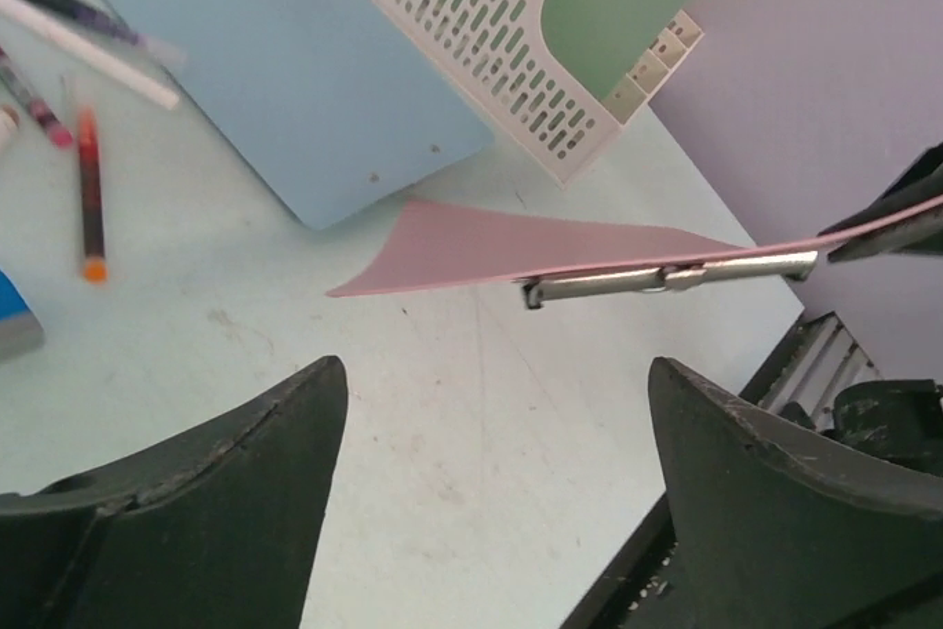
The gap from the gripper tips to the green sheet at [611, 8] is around 41.2 centimeters.
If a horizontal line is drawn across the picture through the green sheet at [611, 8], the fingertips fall below it.
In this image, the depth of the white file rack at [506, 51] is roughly 52.0 centimeters.
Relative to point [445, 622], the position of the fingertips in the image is higher.
